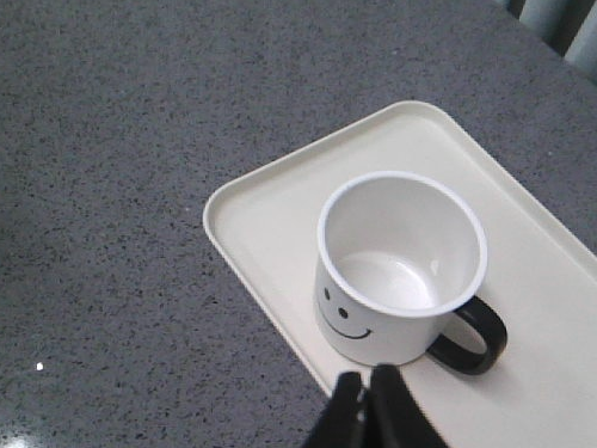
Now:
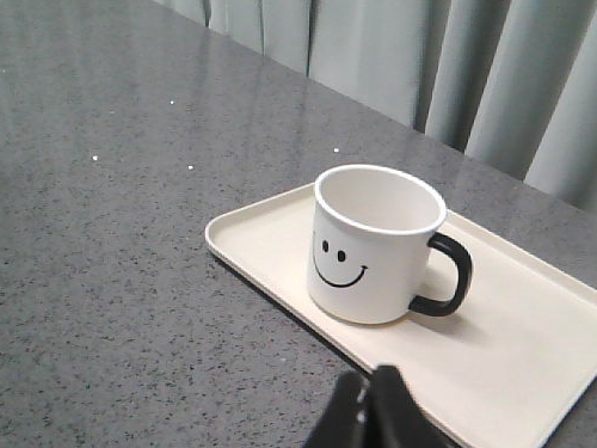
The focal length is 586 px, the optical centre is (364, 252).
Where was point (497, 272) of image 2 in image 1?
[553, 282]
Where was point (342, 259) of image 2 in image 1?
[344, 316]
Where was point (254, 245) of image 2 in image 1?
[265, 224]
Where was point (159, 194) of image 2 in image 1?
[163, 131]
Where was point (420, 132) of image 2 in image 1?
[514, 16]
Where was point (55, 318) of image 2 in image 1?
[27, 330]
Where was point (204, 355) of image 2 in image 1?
[183, 396]
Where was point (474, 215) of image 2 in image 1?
[550, 176]
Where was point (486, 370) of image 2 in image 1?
[504, 442]
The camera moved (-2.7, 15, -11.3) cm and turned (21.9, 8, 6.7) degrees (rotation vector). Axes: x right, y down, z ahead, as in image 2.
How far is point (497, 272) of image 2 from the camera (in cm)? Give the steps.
Match in image 1: (553, 282)
Lens distortion: small
Corrected for the turn = (553, 282) rotated by (-21.9, -8, -6.7) degrees = (494, 497)
Shift in y = 497 - 272 = 225 px
Pixels from centre = 497 - 252 = 245 px
Depth = (focal length * move down - pixels from centre * move ahead) / shift = (586 * 15 - 245 * (-11.3)) / 225 = (8790 - (-2768.5)) / 225 = 11558.5 / 225 = 51.4 cm
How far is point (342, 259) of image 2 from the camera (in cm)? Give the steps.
Match in image 1: (344, 316)
Lens distortion: small
Corrected for the turn = (344, 316) rotated by (-21.9, -8, -6.7) degrees = (276, 576)
Shift in y = 576 - 259 = 317 px
Pixels from centre = 576 - 252 = 324 px
Depth = (focal length * move down - pixels from centre * move ahead) / shift = (586 * 15 - 324 * (-11.3)) / 317 = (8790 - (-3661.2)) / 317 = 12451.2 / 317 = 39.3 cm
